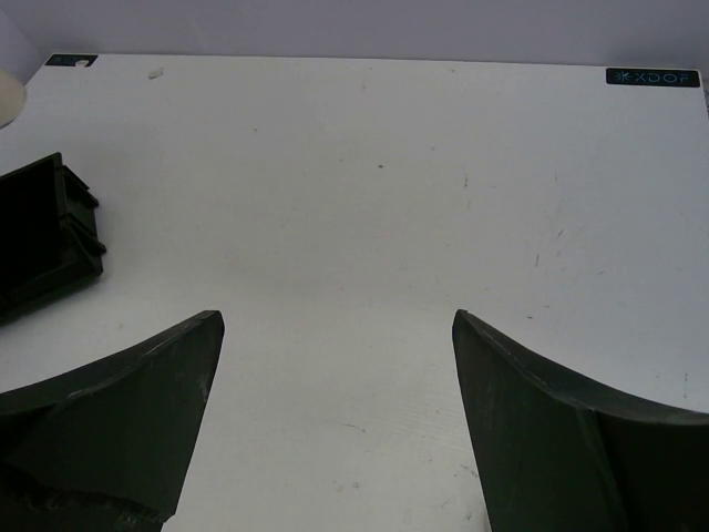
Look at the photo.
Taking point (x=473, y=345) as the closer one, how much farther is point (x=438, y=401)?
around 11.5 inches
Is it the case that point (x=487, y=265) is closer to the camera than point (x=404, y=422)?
no
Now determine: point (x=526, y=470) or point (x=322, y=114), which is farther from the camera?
point (x=322, y=114)
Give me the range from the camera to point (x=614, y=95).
around 22.4 inches
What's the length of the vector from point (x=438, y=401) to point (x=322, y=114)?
around 17.2 inches
